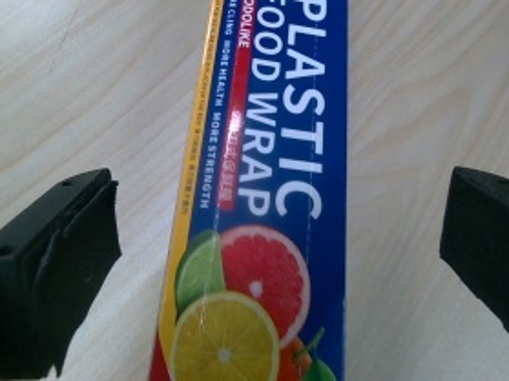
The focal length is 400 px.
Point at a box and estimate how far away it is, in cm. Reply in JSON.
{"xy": [252, 321], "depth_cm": 10.7}
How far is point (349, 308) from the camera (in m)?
0.162
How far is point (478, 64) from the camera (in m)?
0.212
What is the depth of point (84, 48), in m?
0.194
